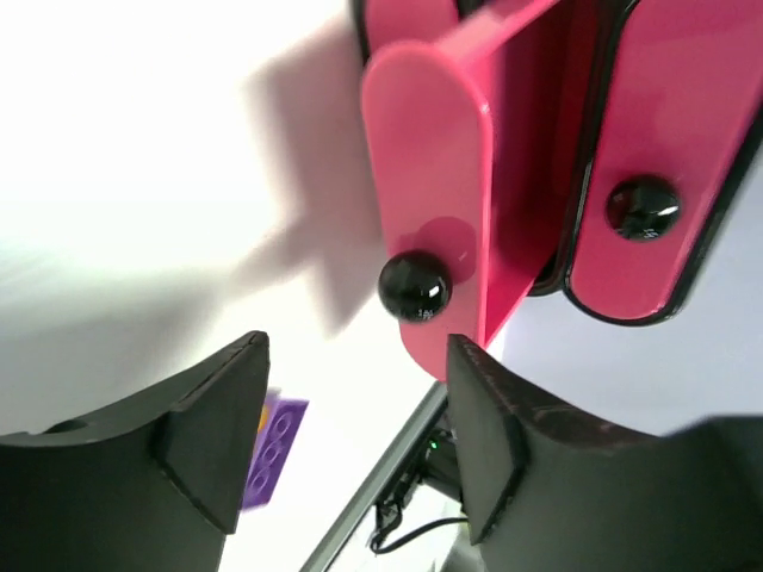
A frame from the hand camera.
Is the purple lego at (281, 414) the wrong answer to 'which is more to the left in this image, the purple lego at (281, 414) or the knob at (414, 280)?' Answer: no
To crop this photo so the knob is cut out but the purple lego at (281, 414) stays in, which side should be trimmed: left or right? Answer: right
